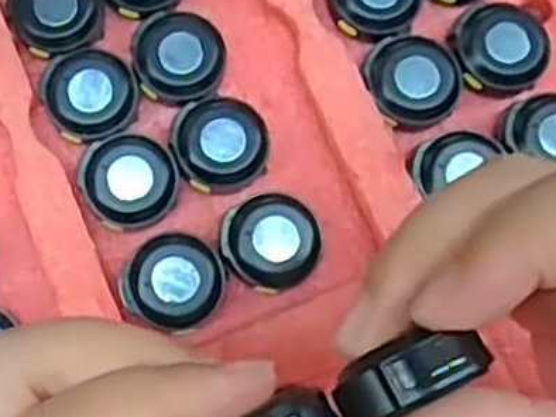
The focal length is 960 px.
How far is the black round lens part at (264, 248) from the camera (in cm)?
28.9
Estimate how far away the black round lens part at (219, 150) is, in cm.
30.0
